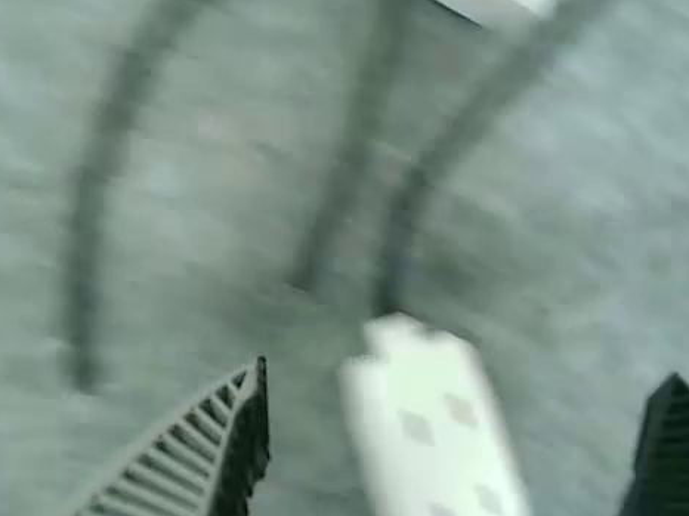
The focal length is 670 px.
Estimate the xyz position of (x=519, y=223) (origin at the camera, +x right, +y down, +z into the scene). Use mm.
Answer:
(49, -9, 187)

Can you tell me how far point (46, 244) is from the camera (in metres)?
0.155

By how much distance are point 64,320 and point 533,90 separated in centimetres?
13.8

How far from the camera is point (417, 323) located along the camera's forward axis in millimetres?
177

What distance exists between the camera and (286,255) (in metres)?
0.169

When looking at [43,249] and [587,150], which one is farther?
[587,150]

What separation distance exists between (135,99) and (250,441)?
3.69 inches

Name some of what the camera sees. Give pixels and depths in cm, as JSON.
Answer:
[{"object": "white outlet socket", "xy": [438, 457], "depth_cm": 16.1}]

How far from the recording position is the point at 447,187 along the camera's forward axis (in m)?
0.182

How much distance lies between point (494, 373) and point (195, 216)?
90 mm

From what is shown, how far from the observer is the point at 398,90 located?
18.0 cm

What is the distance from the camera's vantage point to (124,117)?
16.1cm

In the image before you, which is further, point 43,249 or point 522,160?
point 522,160

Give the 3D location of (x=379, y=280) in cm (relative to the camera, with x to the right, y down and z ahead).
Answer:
(0.9, 0.6, 17.5)

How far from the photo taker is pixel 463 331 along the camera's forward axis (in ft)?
0.591

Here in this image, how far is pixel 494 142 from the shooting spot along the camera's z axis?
0.186m

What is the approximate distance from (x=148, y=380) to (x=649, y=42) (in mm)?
173
